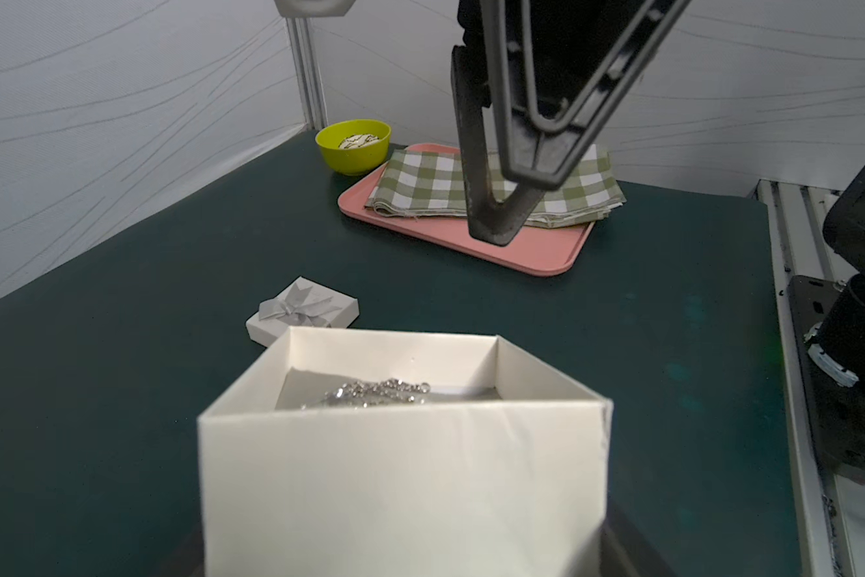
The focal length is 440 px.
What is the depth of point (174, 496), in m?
0.297
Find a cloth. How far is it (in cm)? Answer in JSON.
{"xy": [427, 186], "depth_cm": 59.8}
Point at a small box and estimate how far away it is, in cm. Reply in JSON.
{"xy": [303, 310], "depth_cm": 39.9}
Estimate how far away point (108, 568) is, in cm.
26.6
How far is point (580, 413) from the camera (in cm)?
7.4
